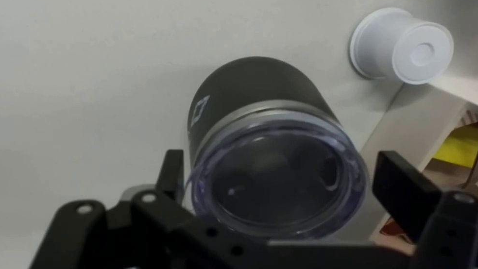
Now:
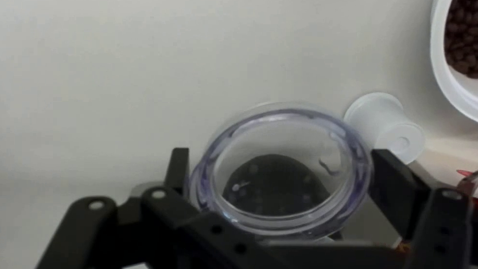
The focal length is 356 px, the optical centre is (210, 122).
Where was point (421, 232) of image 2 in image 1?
on the gripper
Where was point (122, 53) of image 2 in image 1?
out of view
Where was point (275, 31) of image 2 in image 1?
out of view
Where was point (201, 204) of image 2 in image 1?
moved
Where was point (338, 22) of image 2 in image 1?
out of view
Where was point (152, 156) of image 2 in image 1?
[120, 69]
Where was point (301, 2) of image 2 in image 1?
out of view
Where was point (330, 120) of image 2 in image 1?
moved
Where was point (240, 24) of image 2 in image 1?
out of view
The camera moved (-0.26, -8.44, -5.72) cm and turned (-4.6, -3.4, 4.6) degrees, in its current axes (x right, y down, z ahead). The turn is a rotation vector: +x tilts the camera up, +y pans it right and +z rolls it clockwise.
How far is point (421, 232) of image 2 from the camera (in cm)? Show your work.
Same point in image 1: it moves with the camera, so can't triangulate
Depth ~ 9.1 cm
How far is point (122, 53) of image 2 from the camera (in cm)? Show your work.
Same point in image 1: out of view, so can't triangulate
Depth ~ 27.4 cm
